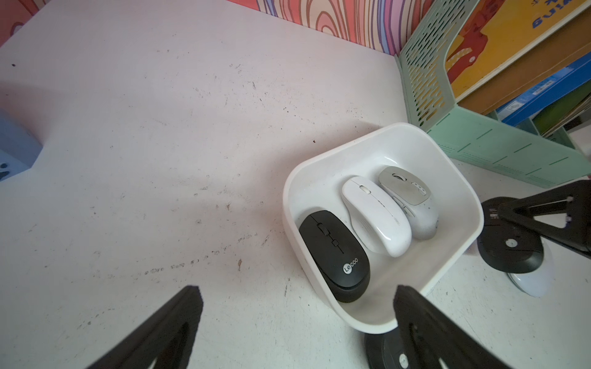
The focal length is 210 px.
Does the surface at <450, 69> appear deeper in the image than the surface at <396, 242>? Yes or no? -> yes
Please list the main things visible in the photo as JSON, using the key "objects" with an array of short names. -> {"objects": ["white container", "black computer mouse", "white computer mouse", "grey computer mouse", "pale green rack", "books", "black gripper", "blue object", "light-coloured table"]}
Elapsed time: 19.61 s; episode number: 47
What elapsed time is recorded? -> The recorded elapsed time is 19.61 s.
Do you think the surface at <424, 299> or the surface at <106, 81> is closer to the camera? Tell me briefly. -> The surface at <424, 299> is nearer the lens.
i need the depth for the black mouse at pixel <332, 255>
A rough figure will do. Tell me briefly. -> Close to 22 cm.
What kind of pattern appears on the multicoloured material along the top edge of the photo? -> Wavy, curving stripes
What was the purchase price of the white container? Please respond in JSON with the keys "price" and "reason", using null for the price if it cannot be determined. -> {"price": null, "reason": "The purchase price cannot be determined from the photo."}
